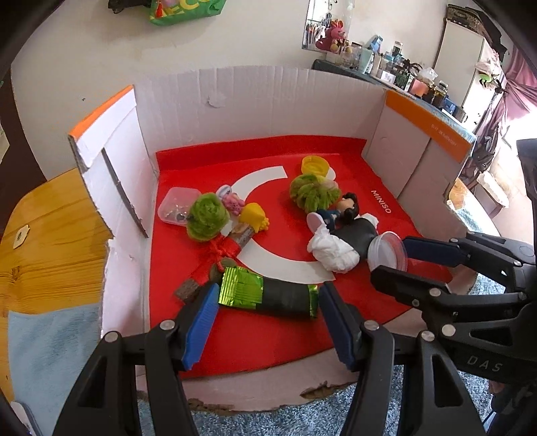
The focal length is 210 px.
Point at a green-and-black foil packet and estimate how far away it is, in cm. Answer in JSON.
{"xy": [243, 289], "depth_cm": 12.0}
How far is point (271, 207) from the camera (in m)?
0.18
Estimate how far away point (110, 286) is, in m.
0.09
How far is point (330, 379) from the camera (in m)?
0.09
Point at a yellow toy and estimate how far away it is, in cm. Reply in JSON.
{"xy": [252, 214], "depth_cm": 15.4}
